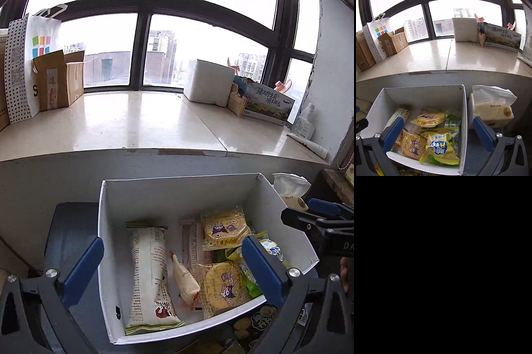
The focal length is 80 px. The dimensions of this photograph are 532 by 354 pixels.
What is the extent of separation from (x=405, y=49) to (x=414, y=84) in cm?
45.1

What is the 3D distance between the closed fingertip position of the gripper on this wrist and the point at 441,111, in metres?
0.14

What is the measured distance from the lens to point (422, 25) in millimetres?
604

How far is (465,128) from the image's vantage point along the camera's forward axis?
0.14 m

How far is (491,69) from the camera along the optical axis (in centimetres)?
24.3

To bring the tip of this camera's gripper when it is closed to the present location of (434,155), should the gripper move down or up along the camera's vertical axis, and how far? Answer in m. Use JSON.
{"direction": "down", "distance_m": 0.095}

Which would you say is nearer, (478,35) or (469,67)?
(469,67)

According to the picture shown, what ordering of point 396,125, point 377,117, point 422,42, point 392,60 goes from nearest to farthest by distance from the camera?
point 396,125, point 377,117, point 392,60, point 422,42

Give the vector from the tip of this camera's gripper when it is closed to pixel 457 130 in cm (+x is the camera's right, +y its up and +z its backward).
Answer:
(4.8, -7.0, -7.8)

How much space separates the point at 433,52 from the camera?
1.322 ft

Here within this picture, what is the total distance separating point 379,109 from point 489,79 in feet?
1.33

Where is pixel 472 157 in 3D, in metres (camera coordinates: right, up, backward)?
(0.090, -0.199, -0.170)

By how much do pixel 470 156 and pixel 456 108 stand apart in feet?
0.56

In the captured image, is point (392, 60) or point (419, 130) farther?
point (392, 60)

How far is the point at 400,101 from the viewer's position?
0.973ft

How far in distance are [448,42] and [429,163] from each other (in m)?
0.65

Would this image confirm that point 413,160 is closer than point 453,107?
Yes

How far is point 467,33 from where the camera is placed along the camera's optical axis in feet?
1.50

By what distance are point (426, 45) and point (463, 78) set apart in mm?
435

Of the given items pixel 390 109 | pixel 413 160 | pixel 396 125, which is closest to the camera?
pixel 396 125

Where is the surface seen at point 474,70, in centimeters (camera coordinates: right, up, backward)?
(9.6, 5.7, -24.8)

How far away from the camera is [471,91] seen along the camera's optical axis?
0.30m

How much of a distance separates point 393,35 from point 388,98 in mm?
714

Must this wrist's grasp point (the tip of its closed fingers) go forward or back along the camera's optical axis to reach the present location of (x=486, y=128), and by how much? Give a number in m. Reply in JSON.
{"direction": "back", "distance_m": 0.051}

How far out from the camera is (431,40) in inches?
25.76

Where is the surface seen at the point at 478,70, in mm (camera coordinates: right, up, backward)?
(112, 58, -247)

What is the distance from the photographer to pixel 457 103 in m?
0.26
